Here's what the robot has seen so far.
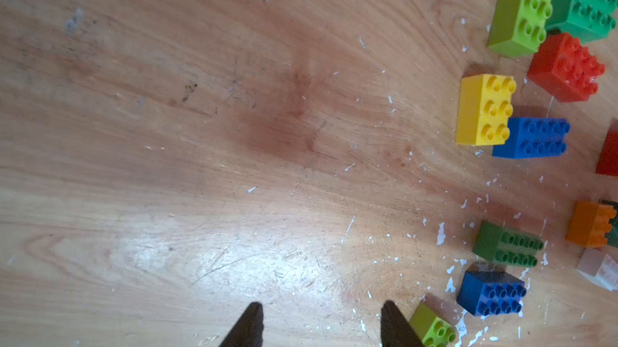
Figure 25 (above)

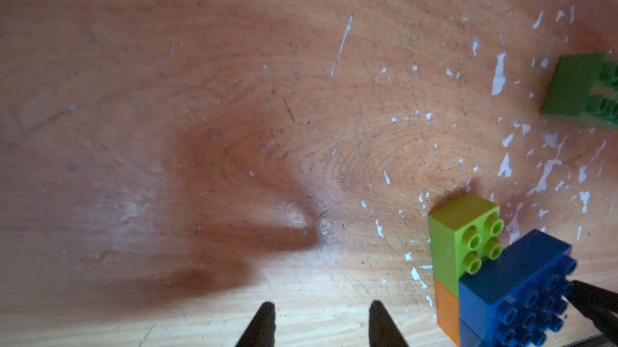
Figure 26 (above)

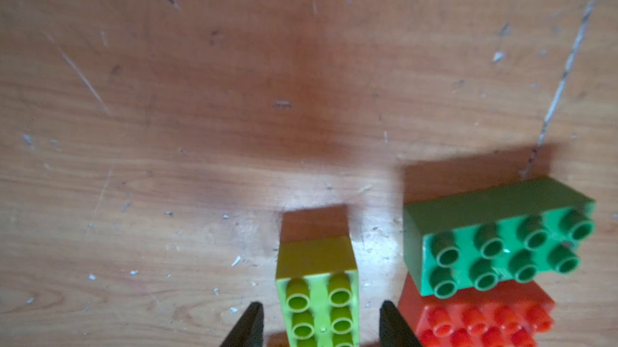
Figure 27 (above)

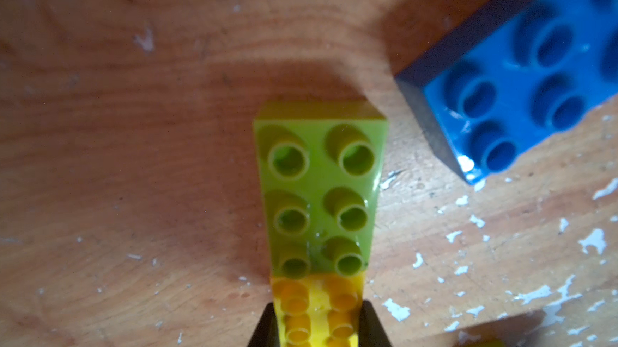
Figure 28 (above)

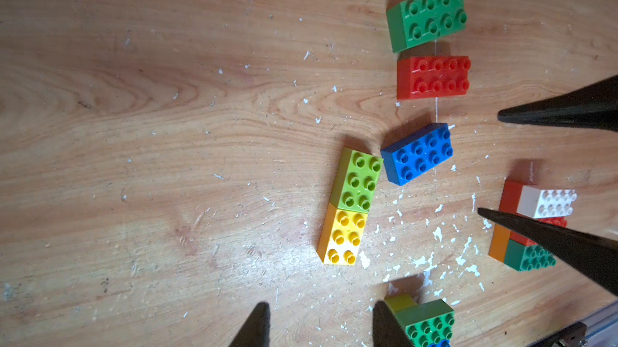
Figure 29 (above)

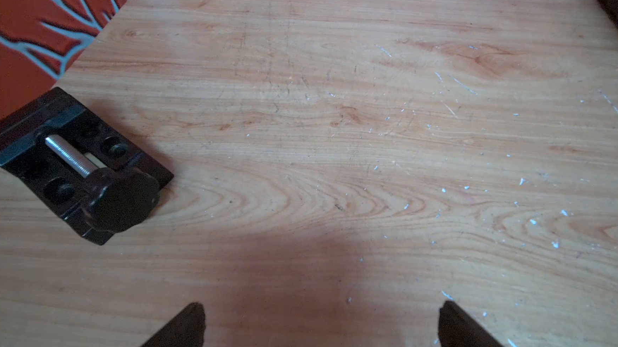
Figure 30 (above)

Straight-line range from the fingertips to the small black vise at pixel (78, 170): 18.0 centimetres.
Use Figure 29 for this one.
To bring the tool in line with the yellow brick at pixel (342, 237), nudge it right.
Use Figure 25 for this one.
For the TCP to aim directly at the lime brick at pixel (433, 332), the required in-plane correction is 9.6 centimetres to the right and 11.1 centimetres down.
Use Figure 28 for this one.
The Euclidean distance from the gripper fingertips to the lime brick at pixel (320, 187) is 5.9 centimetres.
